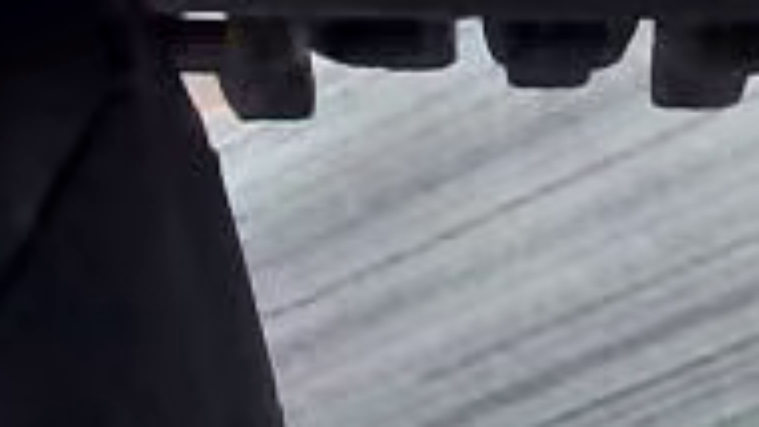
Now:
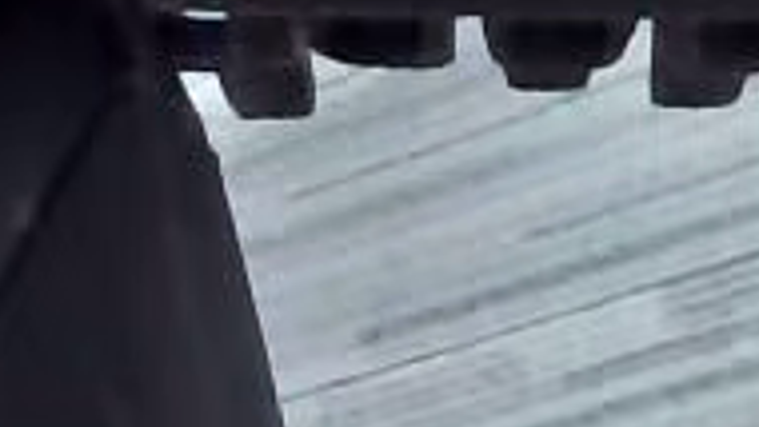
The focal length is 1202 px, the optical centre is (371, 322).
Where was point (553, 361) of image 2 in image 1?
out of view
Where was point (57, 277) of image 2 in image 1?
on the gripper
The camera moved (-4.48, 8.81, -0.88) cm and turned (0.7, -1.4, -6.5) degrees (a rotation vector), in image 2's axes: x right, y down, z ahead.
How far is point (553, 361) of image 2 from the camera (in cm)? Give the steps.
Same point in image 1: out of view, so can't triangulate
Estimated depth ≈ 63.0 cm
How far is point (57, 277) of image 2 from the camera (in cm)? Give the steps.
Same point in image 1: it moves with the camera, so can't triangulate
Estimated depth ≈ 5.4 cm
